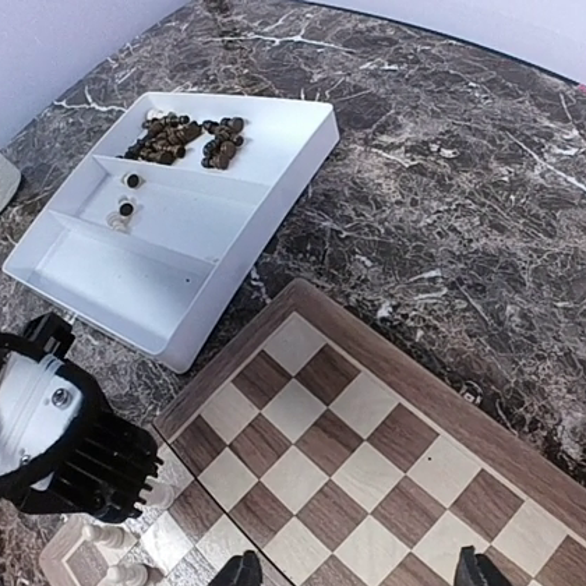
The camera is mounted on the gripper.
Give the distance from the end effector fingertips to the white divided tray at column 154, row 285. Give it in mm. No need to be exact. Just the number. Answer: 347
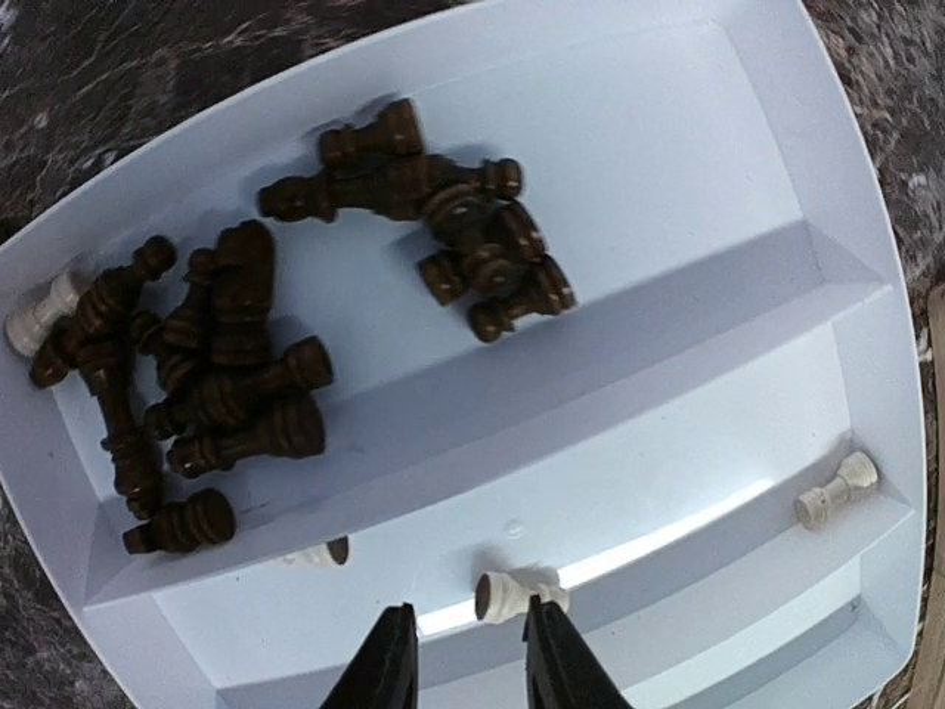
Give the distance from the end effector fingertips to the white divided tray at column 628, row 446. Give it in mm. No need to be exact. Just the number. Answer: 75
